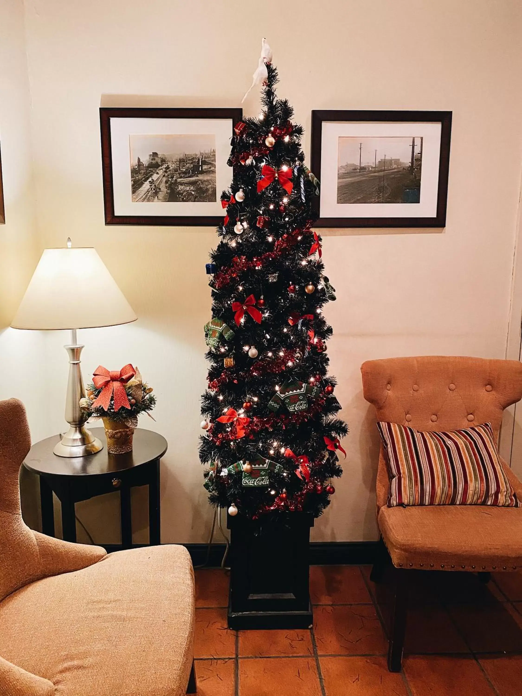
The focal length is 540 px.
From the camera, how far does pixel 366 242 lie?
2447mm

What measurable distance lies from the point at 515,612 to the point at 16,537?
6.56 feet

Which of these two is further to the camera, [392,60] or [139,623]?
[392,60]

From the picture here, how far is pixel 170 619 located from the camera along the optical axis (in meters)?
1.47

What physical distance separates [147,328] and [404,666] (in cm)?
170

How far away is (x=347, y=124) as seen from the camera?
2340 mm

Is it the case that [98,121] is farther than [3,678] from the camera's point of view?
Yes

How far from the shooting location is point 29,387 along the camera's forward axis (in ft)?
7.61

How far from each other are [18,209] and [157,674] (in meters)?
1.78

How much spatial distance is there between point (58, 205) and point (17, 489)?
1285 millimetres

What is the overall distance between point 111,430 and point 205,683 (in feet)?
3.19

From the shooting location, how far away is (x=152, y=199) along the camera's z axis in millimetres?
2369

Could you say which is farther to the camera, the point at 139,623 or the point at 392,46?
the point at 392,46

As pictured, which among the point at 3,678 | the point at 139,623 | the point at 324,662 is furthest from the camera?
the point at 324,662

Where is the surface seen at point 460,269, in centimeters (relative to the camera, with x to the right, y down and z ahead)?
(92, -36, 249)

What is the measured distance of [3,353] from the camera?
2102 millimetres

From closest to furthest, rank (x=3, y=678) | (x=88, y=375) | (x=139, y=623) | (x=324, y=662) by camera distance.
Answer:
(x=3, y=678), (x=139, y=623), (x=324, y=662), (x=88, y=375)

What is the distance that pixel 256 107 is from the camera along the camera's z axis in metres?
2.31

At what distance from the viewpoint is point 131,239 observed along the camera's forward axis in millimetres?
2396

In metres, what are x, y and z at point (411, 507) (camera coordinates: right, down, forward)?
(0.58, 0.61, 2.09)

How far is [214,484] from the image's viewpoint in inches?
82.0

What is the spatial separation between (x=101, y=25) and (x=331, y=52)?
966 millimetres

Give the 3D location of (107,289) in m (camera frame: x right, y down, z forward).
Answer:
(-0.60, -0.23, 2.10)
